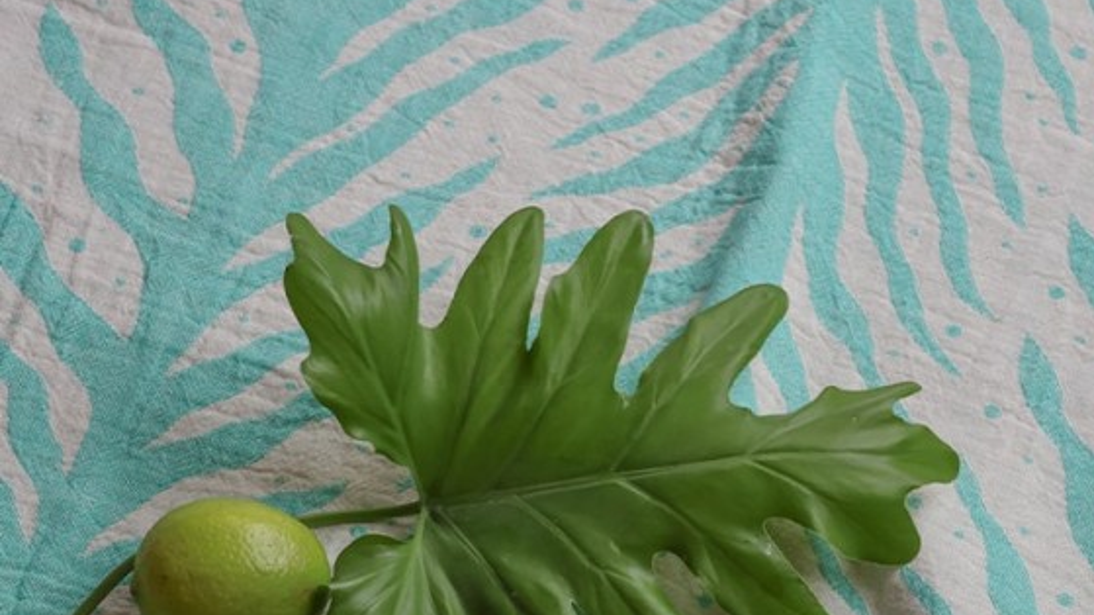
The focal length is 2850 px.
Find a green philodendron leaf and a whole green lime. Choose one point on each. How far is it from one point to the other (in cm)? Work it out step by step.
Green philodendron leaf: at (574, 486), depth ≈ 90.3 cm
Whole green lime: at (229, 578), depth ≈ 86.1 cm
Difference across the image ≈ 10.7 cm
Depth difference = 90.3 − 86.1 = 4.2 cm
Total distance = √(difference across the image² + depth difference²) = √(10.7² + 4.2²) = 11.5 cm
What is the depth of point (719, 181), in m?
0.989
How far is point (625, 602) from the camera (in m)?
0.889
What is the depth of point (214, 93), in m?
0.985
